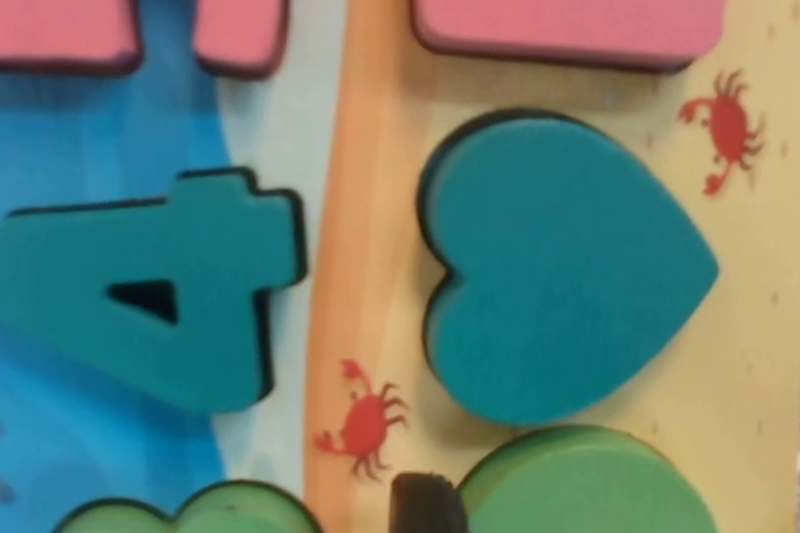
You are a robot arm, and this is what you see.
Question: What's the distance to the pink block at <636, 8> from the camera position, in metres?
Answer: 0.109 m

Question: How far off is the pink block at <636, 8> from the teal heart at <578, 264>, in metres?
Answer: 0.029 m

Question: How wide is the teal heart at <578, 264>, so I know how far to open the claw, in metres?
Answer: 0.033 m

